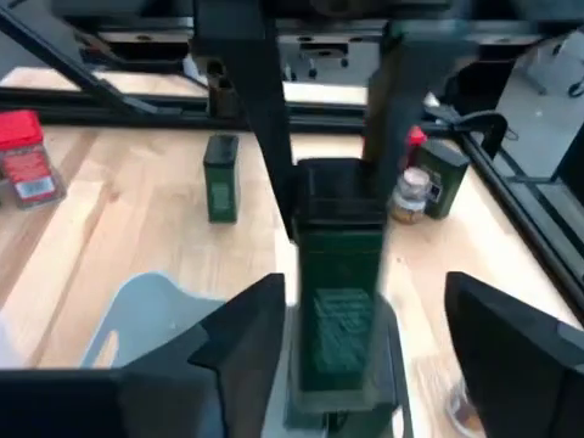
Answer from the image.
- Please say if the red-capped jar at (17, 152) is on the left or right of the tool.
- Left.
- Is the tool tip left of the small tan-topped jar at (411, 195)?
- Yes.
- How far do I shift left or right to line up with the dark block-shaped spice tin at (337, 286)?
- Left 0.7 cm.
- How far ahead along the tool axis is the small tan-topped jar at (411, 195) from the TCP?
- Around 33.5 cm.
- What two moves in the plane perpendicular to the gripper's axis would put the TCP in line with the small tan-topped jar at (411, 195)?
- Right 8.6 cm and down 7.6 cm.
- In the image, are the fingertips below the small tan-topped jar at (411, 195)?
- Yes.
